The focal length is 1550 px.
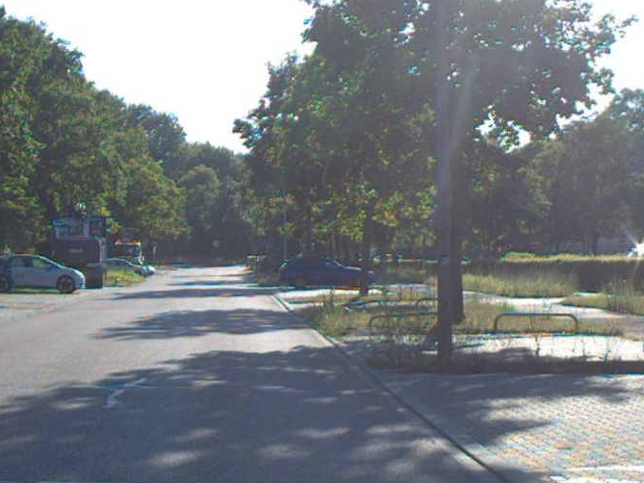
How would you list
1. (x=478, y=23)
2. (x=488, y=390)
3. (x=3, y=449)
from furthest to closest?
(x=478, y=23) → (x=488, y=390) → (x=3, y=449)

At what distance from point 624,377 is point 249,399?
4.76 meters

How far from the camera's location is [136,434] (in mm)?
13222

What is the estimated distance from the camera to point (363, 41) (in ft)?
105

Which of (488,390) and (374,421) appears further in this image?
(488,390)

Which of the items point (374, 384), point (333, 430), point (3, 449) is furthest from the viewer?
point (374, 384)

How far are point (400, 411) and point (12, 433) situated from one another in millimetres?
4265

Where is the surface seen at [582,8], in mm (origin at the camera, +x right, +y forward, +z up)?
(5564, 33825, 4756)

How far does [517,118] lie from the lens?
3072 cm

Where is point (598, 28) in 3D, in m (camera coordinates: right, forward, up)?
(5.59, 32.06, 4.12)

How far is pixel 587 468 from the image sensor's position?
443 inches

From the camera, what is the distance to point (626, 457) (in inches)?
464

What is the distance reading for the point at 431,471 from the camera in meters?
11.2

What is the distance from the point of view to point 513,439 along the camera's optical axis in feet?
43.3

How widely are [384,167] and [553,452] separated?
21.3 m

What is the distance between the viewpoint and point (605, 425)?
547 inches

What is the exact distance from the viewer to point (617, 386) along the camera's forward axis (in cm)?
1726

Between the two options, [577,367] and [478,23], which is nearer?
[577,367]

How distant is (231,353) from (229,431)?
10138 mm

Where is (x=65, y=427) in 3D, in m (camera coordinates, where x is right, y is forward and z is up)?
(-2.25, 13.49, -1.55)

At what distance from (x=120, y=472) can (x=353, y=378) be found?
8.89 metres

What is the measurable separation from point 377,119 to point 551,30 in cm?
443

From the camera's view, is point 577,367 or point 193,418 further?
point 577,367
